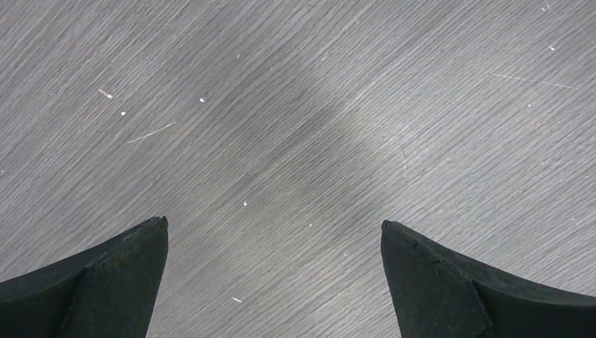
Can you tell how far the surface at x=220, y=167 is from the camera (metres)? The surface at x=220, y=167 appears at a camera distance of 0.237 m.
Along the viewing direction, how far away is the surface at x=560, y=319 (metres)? From the viewpoint of this photo, the surface at x=560, y=319 is 0.056 m away.
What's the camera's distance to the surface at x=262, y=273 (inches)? The camera sees the surface at x=262, y=273 at a depth of 9.6 in.
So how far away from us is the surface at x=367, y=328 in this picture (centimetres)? The camera is separated from the surface at x=367, y=328 by 24.4 cm.
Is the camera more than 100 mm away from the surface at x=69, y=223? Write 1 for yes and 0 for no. 1
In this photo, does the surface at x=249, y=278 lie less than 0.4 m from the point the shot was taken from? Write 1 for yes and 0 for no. 1
